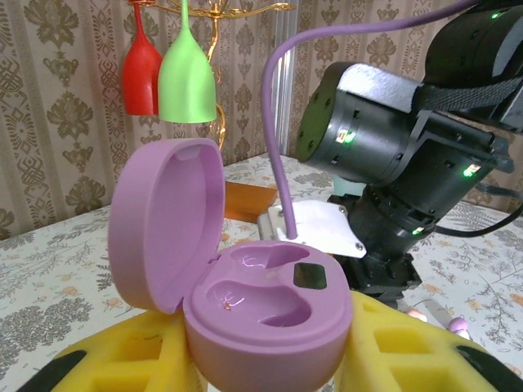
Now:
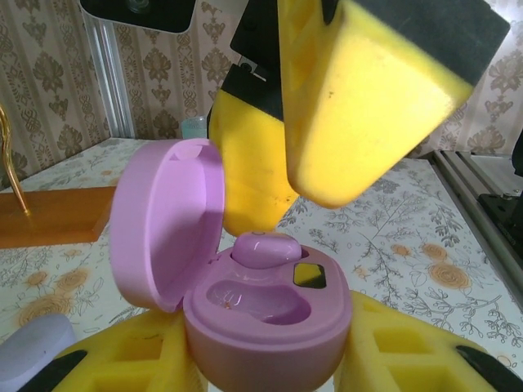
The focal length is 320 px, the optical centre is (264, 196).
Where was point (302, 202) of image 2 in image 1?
[428, 238]
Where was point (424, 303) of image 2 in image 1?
out of view
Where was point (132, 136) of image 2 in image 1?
[284, 154]
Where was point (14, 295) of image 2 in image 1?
hidden
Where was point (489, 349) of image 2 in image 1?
out of view
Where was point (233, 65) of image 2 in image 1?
moved
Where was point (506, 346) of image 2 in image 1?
out of view
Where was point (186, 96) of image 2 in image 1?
hidden
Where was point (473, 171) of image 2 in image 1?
out of view
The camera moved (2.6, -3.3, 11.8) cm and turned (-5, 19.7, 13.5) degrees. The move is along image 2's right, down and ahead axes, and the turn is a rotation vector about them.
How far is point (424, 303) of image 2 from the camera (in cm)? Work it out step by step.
Match in image 1: out of view, so can't triangulate
Depth by eye ≈ 29.9 cm
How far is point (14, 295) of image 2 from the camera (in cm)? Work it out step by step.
Match in image 1: hidden, so can't triangulate
Depth by eye ≈ 31.2 cm
